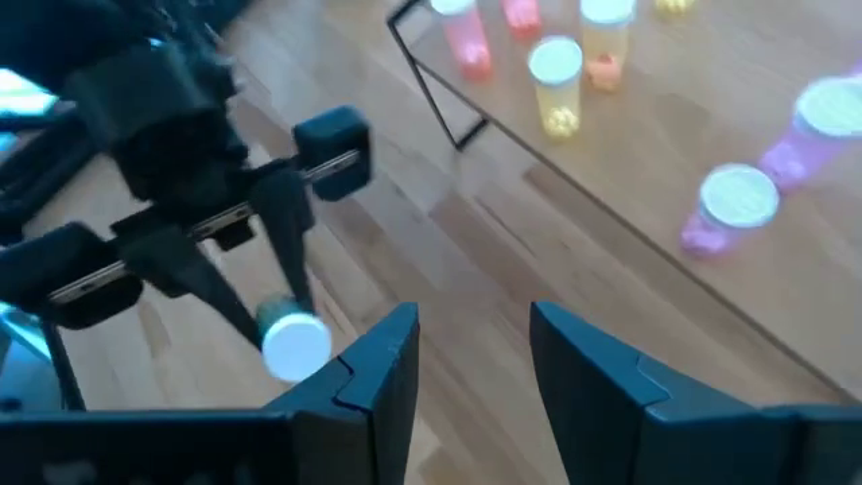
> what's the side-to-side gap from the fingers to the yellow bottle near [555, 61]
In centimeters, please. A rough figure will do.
Close to 5 cm right.
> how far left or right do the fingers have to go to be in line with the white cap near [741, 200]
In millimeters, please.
That's 111 mm right.
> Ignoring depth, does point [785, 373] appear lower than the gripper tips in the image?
Yes.
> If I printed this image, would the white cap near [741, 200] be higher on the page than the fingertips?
Yes.
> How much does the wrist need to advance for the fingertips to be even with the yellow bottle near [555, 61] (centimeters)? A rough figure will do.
It's 14 cm.
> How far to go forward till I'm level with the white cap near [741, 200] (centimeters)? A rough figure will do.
About 7 cm.
